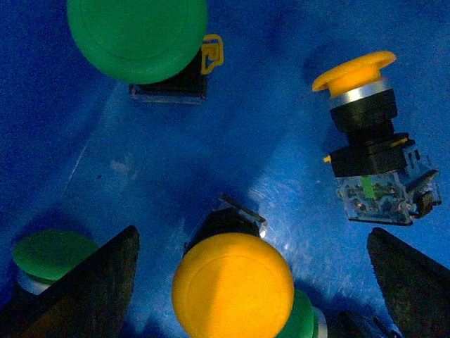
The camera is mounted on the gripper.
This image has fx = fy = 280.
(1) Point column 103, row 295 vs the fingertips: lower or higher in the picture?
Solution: lower
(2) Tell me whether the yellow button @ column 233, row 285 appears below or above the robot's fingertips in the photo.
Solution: below
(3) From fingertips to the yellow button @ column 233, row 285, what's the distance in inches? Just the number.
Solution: 1
